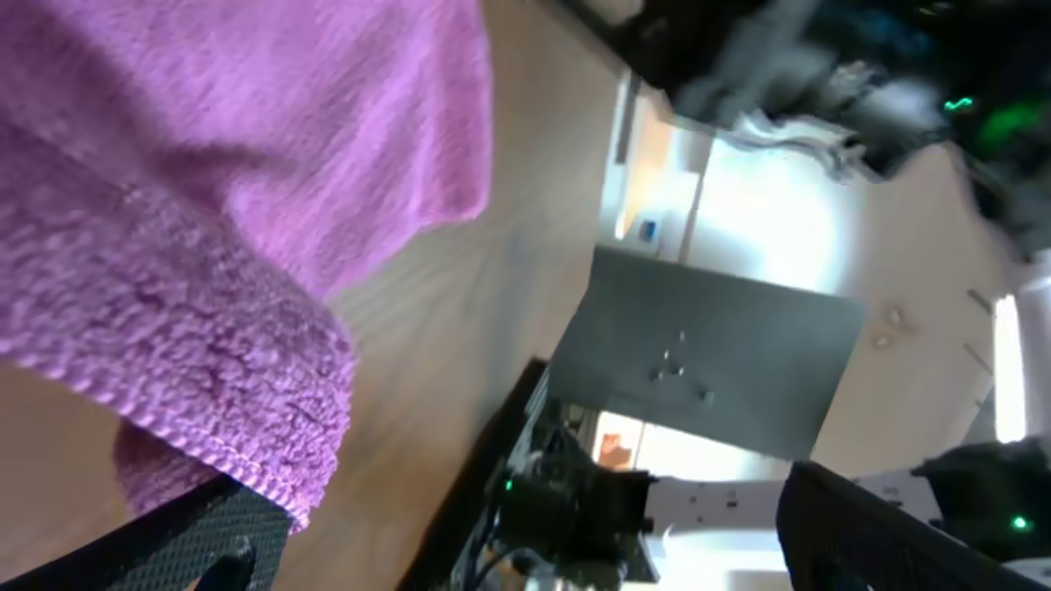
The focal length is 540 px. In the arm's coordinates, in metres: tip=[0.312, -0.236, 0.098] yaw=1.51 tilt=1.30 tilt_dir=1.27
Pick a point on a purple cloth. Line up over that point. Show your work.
Purple cloth: pixel (242, 138)
Spot straight below the gripper: (305, 423)
Offset right in the picture ≈ 0.070 m (measured parallel to the ground, though from here the point appears left of the landing spot)
Offset up in the picture ≈ 0.022 m
Picture right, in the arm's axes = (cos(yaw), sin(yaw)) = (cos(1.51), sin(1.51)) = (0.061, 0.998)
Picture up, in the arm's axes = (-sin(yaw), cos(yaw)) = (-0.998, 0.061)
Move = offset right × picture right + offset up × picture up = 0.070 × (0.061, 0.998) + 0.022 × (-0.998, 0.061) = (-0.018, 0.071) m
Goal = tip + move = (0.312, -0.236) + (-0.018, 0.071) = (0.294, -0.165) m
Length of the move = √((-0.018)² + 0.071²) = 0.073 m
Lined up to begin with (within 0.02 m)? 0.073 ≥ 0.02, so no
